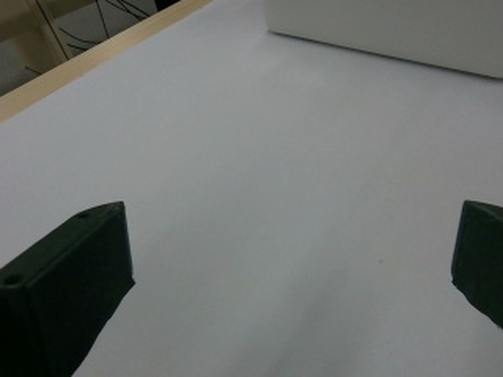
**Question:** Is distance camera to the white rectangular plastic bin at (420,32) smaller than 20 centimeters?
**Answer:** No

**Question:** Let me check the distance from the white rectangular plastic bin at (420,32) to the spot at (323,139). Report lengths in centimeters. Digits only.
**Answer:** 14.2

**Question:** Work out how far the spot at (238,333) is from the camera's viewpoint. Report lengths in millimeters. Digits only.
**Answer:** 177

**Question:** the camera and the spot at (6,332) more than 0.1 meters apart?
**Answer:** No

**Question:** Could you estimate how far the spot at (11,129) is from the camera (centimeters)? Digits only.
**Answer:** 31.9

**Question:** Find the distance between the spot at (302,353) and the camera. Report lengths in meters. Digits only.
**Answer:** 0.167

